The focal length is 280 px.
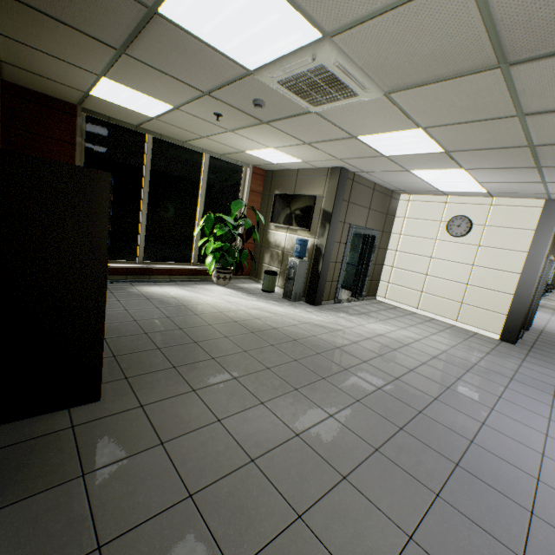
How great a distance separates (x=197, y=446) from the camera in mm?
2162

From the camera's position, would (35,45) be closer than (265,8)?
No

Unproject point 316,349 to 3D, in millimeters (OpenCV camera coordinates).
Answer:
(613, 1124, 4309)

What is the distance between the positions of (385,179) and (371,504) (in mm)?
6499

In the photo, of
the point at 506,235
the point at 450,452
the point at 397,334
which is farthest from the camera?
the point at 506,235

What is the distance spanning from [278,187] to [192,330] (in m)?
5.00

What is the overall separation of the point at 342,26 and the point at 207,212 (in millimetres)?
5161

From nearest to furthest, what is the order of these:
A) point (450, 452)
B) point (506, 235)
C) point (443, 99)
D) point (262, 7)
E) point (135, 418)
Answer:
1. point (262, 7)
2. point (135, 418)
3. point (450, 452)
4. point (443, 99)
5. point (506, 235)

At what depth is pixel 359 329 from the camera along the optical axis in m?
5.66

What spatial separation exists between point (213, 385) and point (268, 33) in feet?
10.8

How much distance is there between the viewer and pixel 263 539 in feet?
5.25

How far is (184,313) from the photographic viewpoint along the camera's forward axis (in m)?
4.88

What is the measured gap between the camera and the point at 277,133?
4.71m

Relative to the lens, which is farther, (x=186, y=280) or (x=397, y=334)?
(x=186, y=280)

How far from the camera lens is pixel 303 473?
6.82ft

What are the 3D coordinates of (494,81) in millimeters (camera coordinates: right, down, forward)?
(1878, -1698, 2398)

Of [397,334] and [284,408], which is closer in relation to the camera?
[284,408]

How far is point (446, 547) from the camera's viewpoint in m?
1.73

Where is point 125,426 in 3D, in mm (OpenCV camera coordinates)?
(-1226, 1199, 2236)

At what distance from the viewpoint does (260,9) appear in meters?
2.05

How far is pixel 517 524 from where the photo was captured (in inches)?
77.4

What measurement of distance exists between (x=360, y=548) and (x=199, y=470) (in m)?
1.11

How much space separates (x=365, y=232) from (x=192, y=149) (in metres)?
4.87
